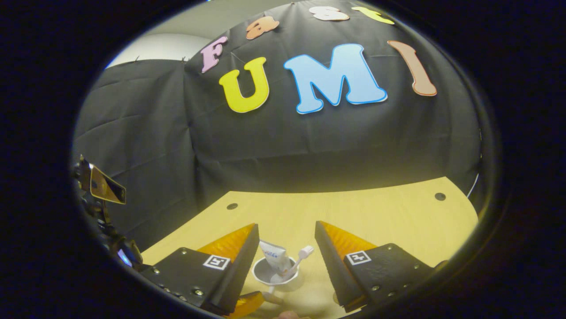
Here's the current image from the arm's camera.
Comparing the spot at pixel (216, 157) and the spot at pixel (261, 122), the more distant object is the spot at pixel (216, 157).
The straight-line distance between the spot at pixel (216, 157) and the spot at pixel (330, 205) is 66.0cm.
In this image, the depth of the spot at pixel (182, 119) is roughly 66.4cm.
